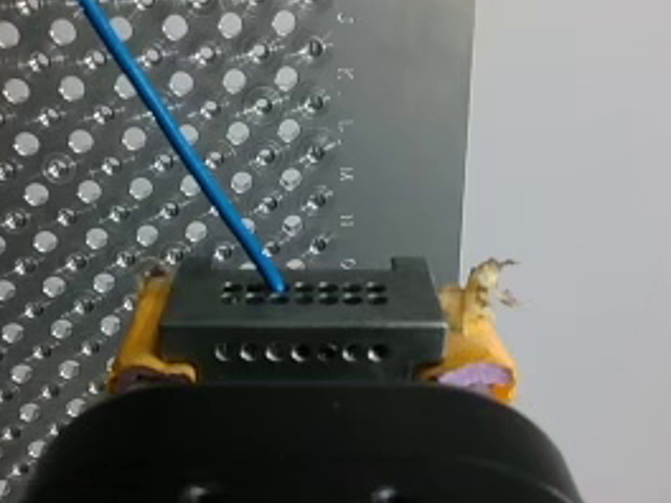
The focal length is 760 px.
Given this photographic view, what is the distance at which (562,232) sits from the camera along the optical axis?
0.437 m

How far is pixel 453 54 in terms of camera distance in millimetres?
306

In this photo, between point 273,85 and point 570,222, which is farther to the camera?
point 570,222

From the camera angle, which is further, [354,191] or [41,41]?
[354,191]

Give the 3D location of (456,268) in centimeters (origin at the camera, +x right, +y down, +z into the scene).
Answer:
(5.4, 0.7, 34.4)

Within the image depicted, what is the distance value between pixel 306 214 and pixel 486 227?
0.472ft

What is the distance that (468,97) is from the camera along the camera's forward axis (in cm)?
31.4

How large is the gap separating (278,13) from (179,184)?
0.255 ft

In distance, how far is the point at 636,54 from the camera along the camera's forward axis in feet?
1.313

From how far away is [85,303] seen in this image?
12.82 inches

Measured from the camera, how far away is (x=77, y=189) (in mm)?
306

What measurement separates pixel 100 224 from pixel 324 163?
0.314 ft

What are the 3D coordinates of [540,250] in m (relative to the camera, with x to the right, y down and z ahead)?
(0.116, -0.001, 0.439)

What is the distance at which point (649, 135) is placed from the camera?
0.419m

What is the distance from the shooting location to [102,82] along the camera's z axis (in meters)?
0.291

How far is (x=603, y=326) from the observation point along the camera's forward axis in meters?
0.467

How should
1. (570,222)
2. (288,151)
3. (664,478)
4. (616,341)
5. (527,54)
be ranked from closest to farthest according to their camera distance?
(288,151), (527,54), (570,222), (616,341), (664,478)

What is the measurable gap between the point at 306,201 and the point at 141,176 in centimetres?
6.8

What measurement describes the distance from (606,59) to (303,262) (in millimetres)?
194

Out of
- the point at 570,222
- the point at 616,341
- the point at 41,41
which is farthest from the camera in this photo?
the point at 616,341

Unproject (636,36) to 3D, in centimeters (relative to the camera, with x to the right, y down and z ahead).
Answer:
(15.1, -10.8, 39.6)

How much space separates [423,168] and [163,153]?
4.21 inches

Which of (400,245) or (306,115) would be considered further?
(400,245)
